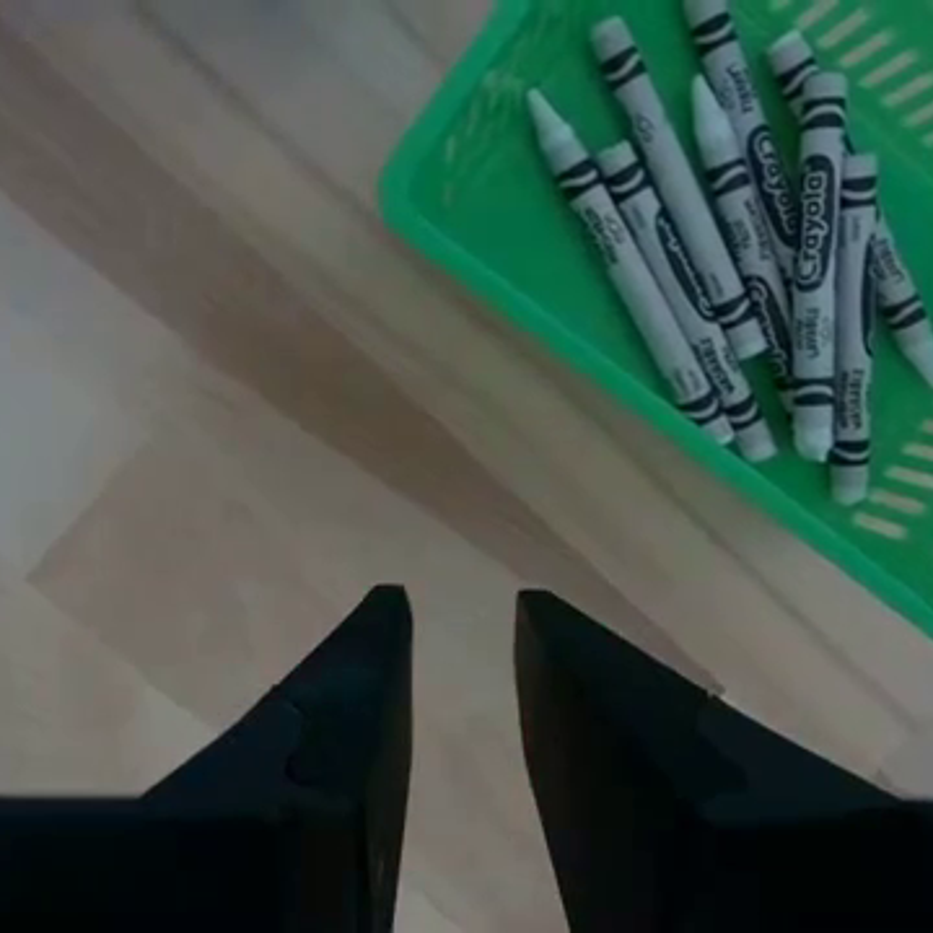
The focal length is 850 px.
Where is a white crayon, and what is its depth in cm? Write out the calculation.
Pixel: (618, 159)
Endpoints: (612, 149), (766, 458)
Apparent size = √((766 - 612)² + (458 - 149)²) = 345 px
Real size ≈ 8.1 cm
Distance = focal length · real size / apparent size = 850 · 8.1 / 345 = 20.0 cm
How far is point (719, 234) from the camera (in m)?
0.19
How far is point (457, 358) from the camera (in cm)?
20.2
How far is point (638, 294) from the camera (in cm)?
19.4
